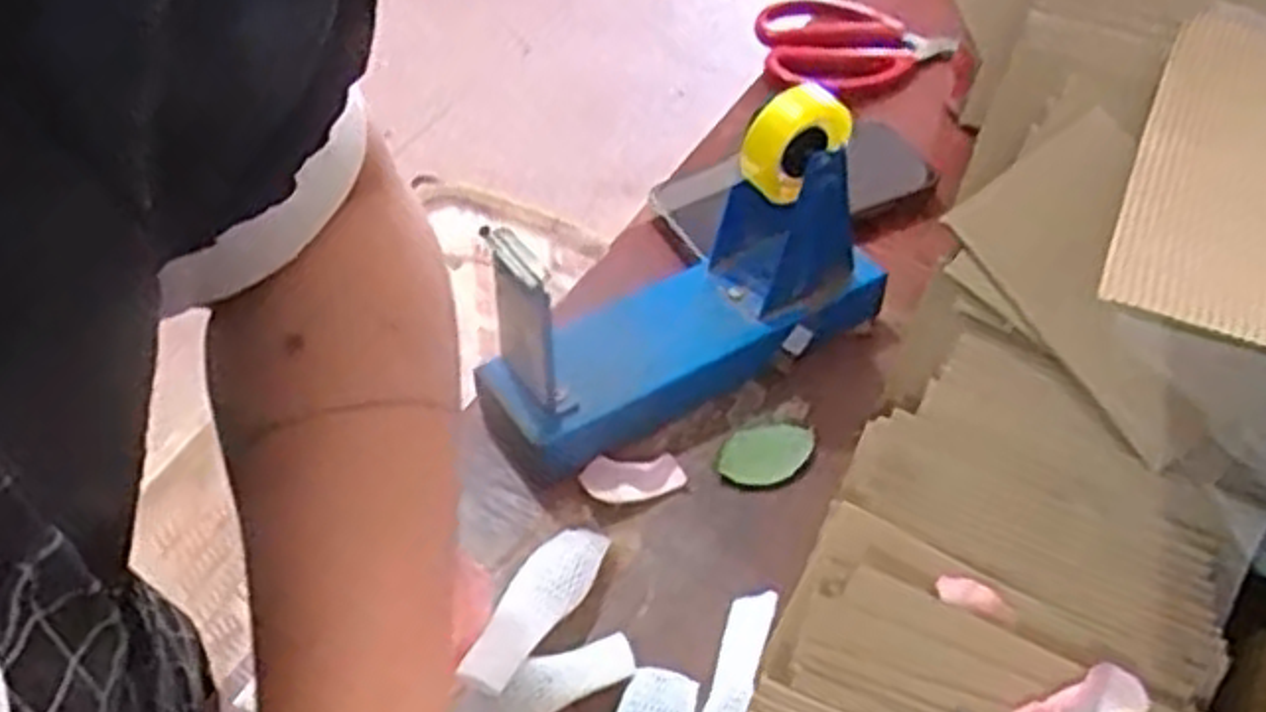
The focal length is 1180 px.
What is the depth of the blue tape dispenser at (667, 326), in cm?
54.5
